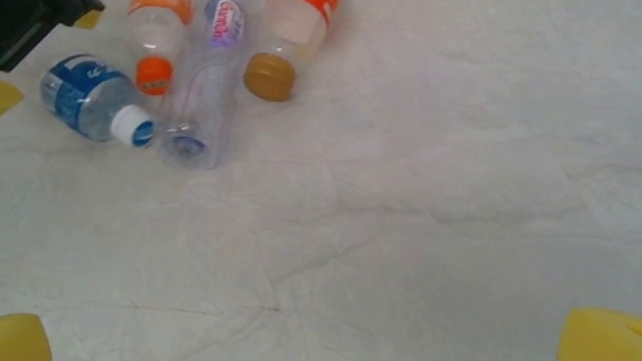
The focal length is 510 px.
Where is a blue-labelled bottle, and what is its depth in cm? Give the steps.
Position in the image: (209, 77)
Endpoints: (178, 72), (237, 84)
Size in pixels = √((237 - 178)² + (84 - 72)²) = 60 px
Real size ≈ 5.0 cm
Depth = focal length · real size / size in pixels = 510 · 5.0 / 60 = 42.5 cm
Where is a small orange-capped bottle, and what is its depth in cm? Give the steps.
Position in the image: (162, 7)
Endpoints: (132, 32), (184, 40)
Size in pixels = √((184 - 132)² + (40 - 32)²) = 53 px
Real size ≈ 4.5 cm
Depth = focal length · real size / size in pixels = 510 · 4.5 / 53 = 43.3 cm
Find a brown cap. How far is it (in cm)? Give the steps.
Position in the image: (268, 74)
Endpoints: (246, 68), (292, 85)
Size in pixels = √((292 - 246)² + (85 - 68)²) = 49 px
Real size ≈ 3.9 cm
Depth = focal length · real size / size in pixels = 510 · 3.9 / 49 = 40.6 cm
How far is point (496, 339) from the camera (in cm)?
27.9
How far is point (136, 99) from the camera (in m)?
0.426
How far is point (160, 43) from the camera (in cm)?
44.1
